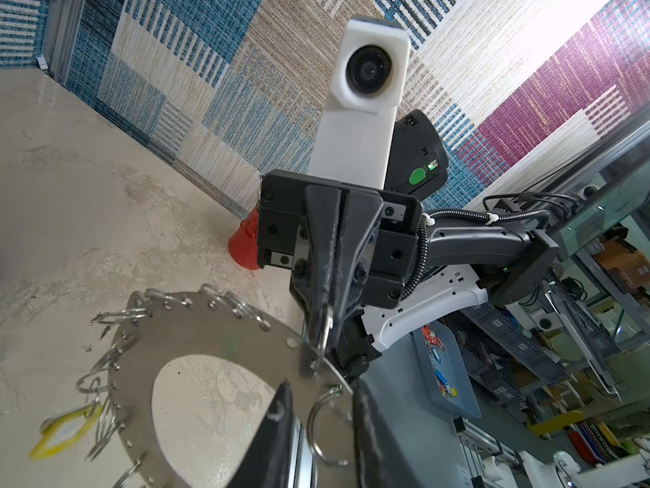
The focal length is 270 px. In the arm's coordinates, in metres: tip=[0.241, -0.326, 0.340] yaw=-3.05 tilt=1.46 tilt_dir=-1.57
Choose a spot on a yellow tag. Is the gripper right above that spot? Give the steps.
Yellow tag: at (65, 428)
Going straight down, the gripper lands at: (319, 393)
Offset right in the image: about -0.074 m
Offset up in the image: about 0.076 m (measured parallel to the ground, though from here the point appears below the landing spot)
Image right, in the arm's axes = (cos(yaw), sin(yaw)) = (cos(-3.05), sin(-3.05)) = (-0.996, -0.091)
Image up, in the arm's axes = (-sin(yaw), cos(yaw)) = (0.091, -0.996)
Move = offset right * image right + offset up * image up = -0.074 * (-0.996, -0.091) + 0.076 * (0.091, -0.996) = (0.081, -0.069) m
Target = tip + move = (0.241, -0.326) + (0.081, -0.069) = (0.322, -0.395) m
Length of the move = sqrt(0.081^2 + (-0.069)^2) = 0.106 m
Lined up (within 0.02 m)? 0.106 >= 0.02, so no
